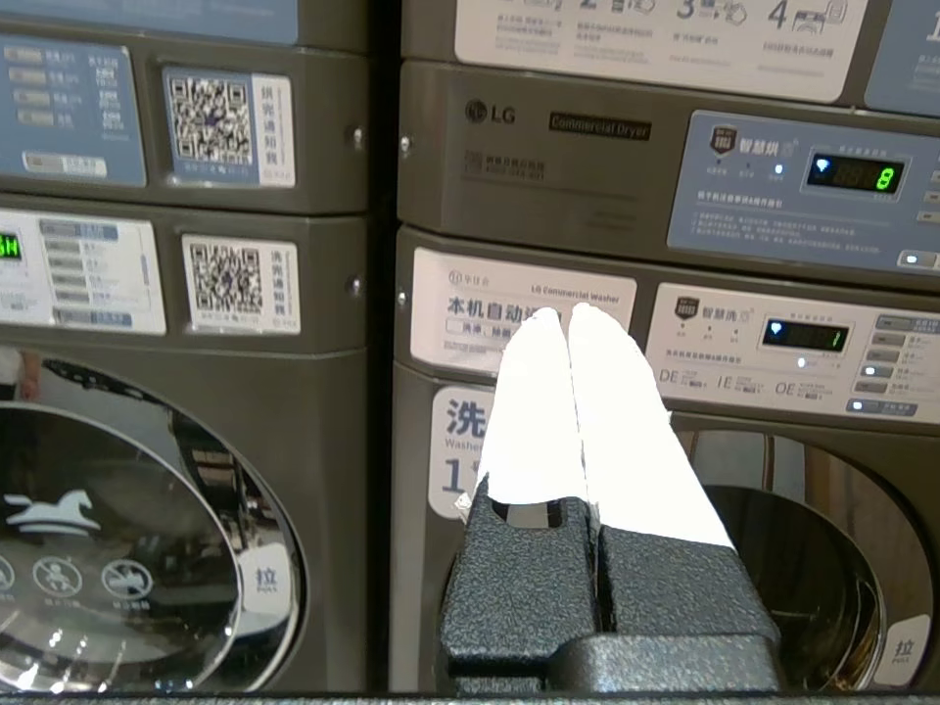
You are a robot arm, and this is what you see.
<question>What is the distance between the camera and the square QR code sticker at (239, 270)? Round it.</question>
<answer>The depth is 22 in.</answer>
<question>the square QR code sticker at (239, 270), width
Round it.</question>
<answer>I'd put it at 4 in.</answer>
